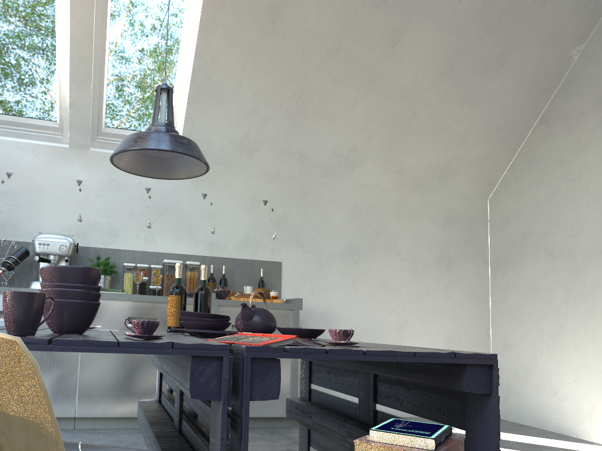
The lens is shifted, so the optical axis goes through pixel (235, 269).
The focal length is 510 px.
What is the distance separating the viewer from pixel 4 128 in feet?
14.8

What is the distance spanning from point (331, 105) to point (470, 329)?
9.12ft

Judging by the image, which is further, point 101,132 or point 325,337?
point 325,337

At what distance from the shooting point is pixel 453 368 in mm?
1539

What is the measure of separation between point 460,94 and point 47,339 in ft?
15.6

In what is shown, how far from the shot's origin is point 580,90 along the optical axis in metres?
4.66

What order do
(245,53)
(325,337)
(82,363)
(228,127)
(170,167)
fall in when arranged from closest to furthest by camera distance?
(170,167) < (82,363) < (245,53) < (228,127) < (325,337)

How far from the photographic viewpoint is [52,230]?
4.49m

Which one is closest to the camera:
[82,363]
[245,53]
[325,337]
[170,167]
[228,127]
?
[170,167]

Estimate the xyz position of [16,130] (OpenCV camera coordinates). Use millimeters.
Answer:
(-1936, -1222, 4528)

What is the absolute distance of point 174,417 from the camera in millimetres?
2023

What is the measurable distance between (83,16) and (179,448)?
3.49 metres

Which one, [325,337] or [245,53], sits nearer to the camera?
[245,53]

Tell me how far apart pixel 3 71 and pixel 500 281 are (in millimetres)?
5170

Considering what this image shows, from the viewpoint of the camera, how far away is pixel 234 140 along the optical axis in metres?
4.79

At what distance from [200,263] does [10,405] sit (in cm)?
387

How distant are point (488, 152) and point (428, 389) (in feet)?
14.1

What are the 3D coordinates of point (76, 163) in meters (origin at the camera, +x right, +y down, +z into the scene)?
(-1.43, -0.95, 4.60)

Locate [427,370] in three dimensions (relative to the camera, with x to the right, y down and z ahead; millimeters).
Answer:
(611, 326, 1661)

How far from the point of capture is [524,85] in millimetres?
4830

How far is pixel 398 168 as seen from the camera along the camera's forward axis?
525 centimetres

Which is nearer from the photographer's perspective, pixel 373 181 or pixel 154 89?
pixel 154 89

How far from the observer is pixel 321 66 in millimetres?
4428
